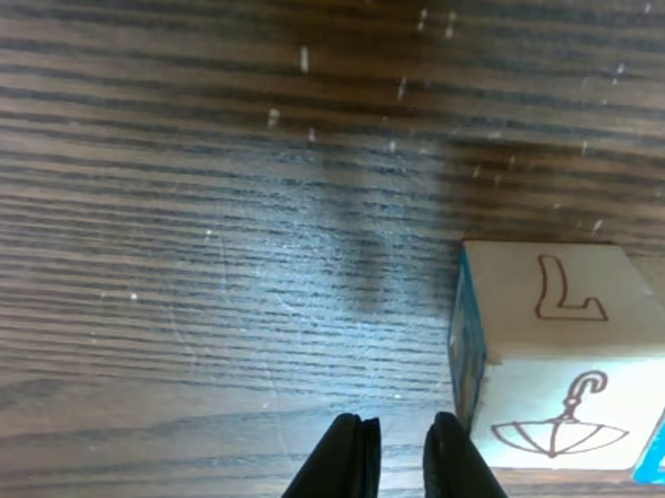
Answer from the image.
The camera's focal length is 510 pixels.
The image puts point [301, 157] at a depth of 89 mm.
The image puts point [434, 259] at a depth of 99 mm.
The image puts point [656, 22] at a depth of 71 mm.
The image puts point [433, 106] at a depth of 82 mm.
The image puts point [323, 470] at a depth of 70 mm.
